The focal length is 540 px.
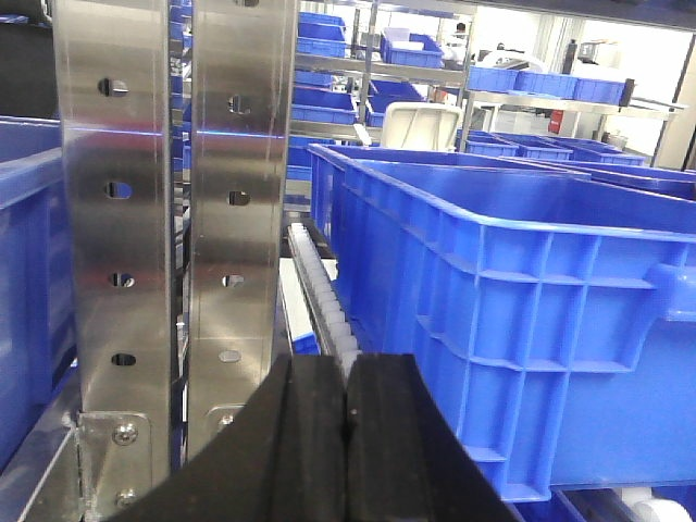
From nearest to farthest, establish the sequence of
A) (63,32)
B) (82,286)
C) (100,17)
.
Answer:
(63,32) → (100,17) → (82,286)

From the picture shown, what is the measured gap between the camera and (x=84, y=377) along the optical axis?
11.66 inches

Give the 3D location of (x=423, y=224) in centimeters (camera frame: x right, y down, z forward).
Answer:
(5.6, -0.8, 34.1)

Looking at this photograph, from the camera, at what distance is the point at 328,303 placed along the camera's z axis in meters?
0.44

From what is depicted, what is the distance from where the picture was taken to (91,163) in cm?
25.0

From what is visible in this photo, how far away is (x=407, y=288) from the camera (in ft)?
1.21

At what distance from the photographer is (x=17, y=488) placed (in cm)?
26.5

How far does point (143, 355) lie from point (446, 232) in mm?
179

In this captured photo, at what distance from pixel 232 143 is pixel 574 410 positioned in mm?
239

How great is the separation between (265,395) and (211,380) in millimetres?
237

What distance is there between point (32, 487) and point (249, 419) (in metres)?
0.25

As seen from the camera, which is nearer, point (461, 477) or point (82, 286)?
point (461, 477)

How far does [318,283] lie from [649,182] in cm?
54.0

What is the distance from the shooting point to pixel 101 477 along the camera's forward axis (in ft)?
1.06

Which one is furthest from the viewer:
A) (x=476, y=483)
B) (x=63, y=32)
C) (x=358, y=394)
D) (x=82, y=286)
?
(x=82, y=286)

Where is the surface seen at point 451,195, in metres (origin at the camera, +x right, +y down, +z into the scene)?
(0.151, -0.055, 0.701)

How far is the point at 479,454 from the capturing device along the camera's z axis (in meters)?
0.30

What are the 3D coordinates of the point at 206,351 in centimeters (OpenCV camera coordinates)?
(-7.4, 6.5, 30.6)

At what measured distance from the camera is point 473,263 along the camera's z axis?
28.1 centimetres

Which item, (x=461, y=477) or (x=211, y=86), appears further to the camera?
(x=211, y=86)

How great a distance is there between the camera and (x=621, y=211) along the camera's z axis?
2.035ft

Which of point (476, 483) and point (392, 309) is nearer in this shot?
point (476, 483)

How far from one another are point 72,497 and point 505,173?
593 mm
